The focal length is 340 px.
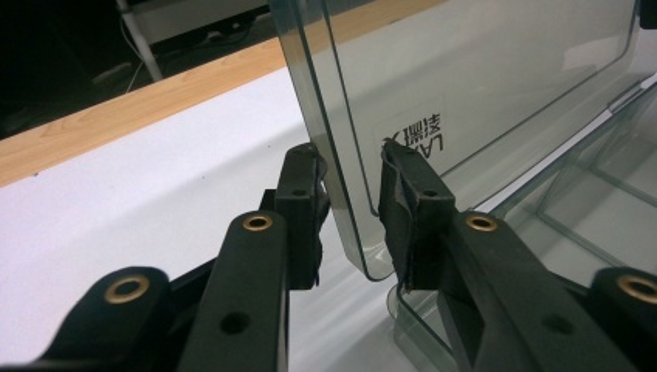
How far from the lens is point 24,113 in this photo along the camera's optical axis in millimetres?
1325

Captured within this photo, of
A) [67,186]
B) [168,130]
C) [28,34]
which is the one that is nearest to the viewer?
[67,186]

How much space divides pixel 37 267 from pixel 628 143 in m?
0.319

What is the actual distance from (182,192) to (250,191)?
0.040 m

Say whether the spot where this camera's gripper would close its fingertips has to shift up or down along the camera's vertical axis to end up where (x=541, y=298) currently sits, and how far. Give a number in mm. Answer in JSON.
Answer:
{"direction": "down", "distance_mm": 16}

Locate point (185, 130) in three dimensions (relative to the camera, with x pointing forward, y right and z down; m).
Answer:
(0.230, -0.098, -0.038)

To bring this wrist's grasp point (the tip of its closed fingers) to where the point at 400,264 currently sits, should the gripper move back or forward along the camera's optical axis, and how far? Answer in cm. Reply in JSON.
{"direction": "back", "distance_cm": 2.2}

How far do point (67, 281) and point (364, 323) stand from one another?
0.457 feet

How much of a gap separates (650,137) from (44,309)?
0.318 m

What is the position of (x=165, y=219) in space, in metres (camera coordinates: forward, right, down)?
(0.178, -0.087, 0.018)

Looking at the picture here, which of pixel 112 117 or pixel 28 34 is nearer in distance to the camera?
pixel 112 117

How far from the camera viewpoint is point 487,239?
69 millimetres

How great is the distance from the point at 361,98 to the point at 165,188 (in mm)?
140

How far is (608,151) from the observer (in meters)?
0.185

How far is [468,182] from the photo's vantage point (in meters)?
0.159

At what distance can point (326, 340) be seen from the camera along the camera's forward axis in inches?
5.18

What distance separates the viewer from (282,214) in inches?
3.16

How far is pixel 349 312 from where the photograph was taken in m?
0.138

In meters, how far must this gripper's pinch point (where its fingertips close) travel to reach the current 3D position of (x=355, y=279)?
0.053

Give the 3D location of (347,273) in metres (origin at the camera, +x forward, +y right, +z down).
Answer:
(0.150, 0.009, 0.039)

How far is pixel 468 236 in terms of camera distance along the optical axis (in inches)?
2.76

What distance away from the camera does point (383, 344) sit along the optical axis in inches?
5.07

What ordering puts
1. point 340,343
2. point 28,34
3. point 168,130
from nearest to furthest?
point 340,343, point 168,130, point 28,34

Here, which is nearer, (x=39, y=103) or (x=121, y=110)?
(x=121, y=110)

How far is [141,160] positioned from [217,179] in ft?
0.189

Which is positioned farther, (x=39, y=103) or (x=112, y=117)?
(x=39, y=103)

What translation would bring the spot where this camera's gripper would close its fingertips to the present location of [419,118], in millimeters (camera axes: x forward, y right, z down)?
(14, 24, -27)
